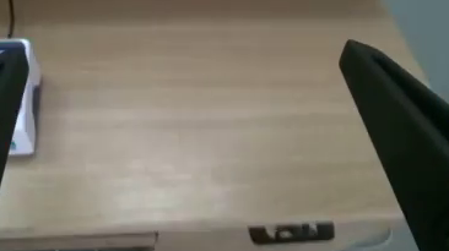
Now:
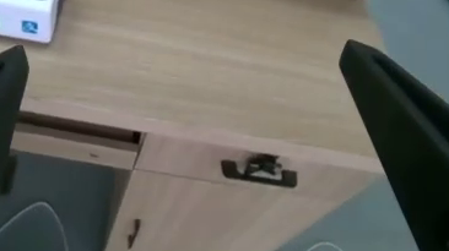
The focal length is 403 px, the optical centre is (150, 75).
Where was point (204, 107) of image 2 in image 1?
[219, 193]
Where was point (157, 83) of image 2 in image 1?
[162, 175]
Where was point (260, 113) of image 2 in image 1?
[284, 184]
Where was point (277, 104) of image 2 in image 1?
[302, 166]
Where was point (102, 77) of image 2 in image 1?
[99, 182]
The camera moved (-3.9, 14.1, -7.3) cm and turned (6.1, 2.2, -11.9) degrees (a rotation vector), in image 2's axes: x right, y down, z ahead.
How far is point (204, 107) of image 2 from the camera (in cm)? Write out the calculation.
Same point in image 1: (219, 193)
Lens distortion: small
Corrected for the turn = (219, 193) rotated by (-6.1, -2.2, 11.9) degrees = (174, 251)
Shift in y = 251 - 107 = 144 px
Pixels from centre = 251 - 75 = 176 px
Depth = (focal length × move down - pixels from centre × move ahead) / shift = (403 × 14.1 - 176 × (-7.3)) / 144 = (5682.3 - (-1284.8)) / 144 = 6967.1 / 144 = 48.4 cm
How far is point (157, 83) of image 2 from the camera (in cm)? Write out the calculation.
Same point in image 1: (162, 175)
Lens distortion: small
Corrected for the turn = (162, 175) rotated by (-6.1, -2.2, 11.9) degrees = (121, 220)
Shift in y = 220 - 83 = 137 px
Pixels from centre = 220 - 75 = 145 px
Depth = (focal length × move down - pixels from centre × move ahead) / shift = (403 × 14.1 - 145 × (-7.3)) / 137 = (5682.3 - (-1058.5)) / 137 = 6740.8 / 137 = 49.2 cm
